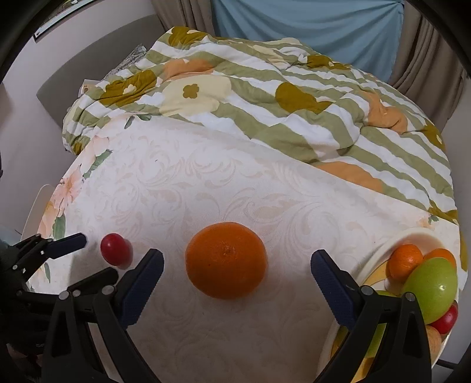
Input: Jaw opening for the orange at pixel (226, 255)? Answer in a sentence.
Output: To fit around the orange at pixel (226, 255), the fingers should spread 2.2 inches.
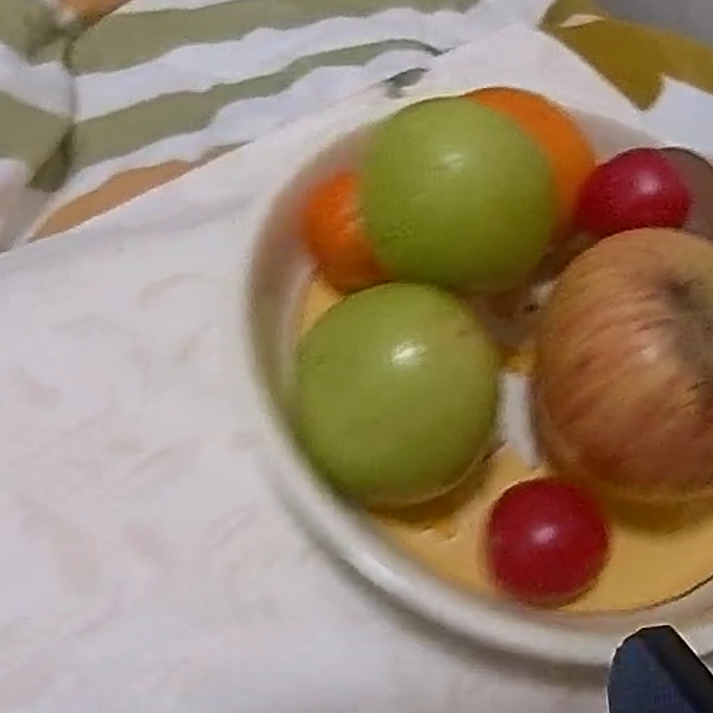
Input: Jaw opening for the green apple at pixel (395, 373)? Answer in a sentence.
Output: To fit around the green apple at pixel (395, 373), the fingers should spread 1.9 inches.
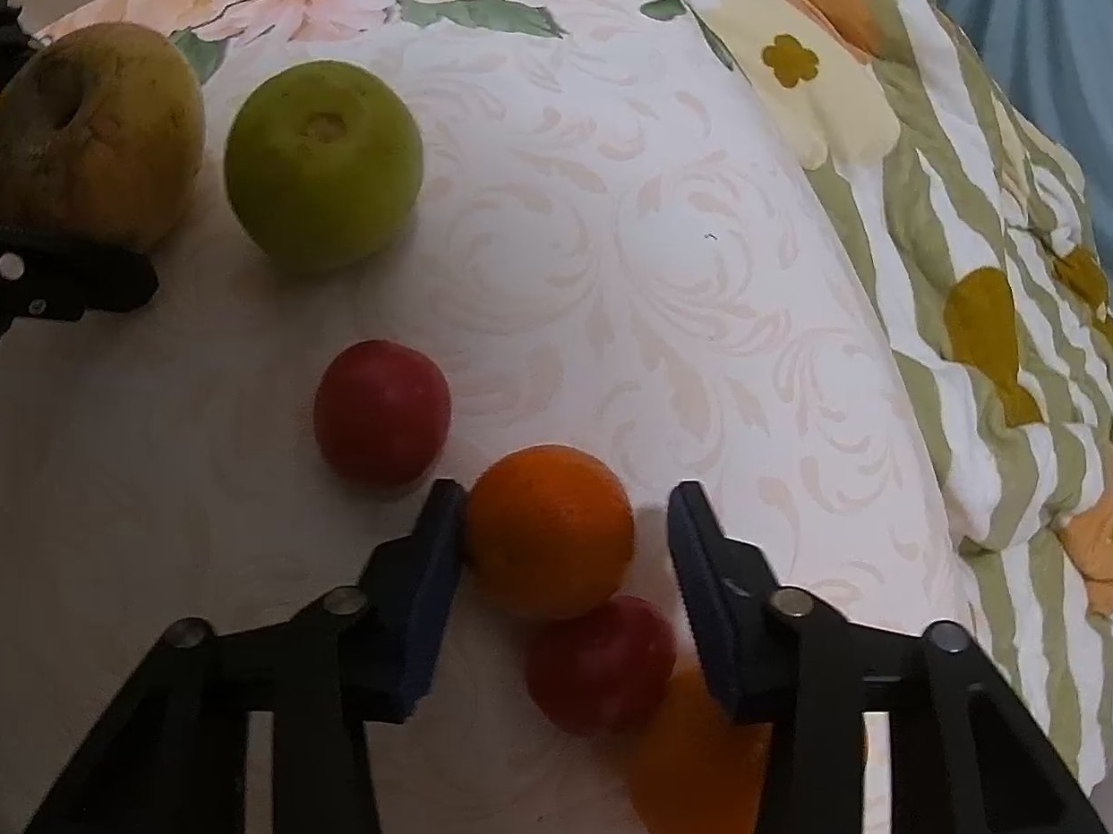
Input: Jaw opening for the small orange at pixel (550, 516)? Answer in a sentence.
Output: To fit around the small orange at pixel (550, 516), the fingers should spread 1.3 inches.
